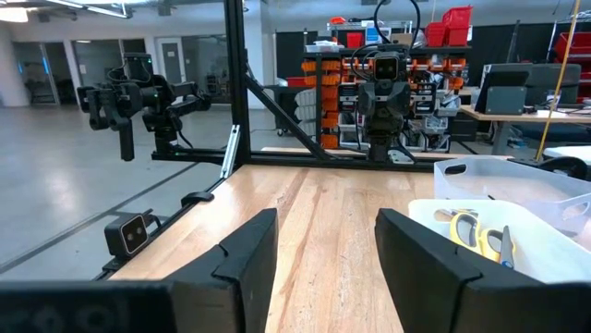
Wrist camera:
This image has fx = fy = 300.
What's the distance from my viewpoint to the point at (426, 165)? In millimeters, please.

around 727 millimeters

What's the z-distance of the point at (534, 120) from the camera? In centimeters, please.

around 194.4 centimeters

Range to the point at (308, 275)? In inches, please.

around 14.6 inches

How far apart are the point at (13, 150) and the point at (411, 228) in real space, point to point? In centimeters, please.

around 569.7 centimeters

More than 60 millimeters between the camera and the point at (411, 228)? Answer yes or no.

yes

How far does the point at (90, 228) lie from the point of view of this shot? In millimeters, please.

around 2265 millimeters

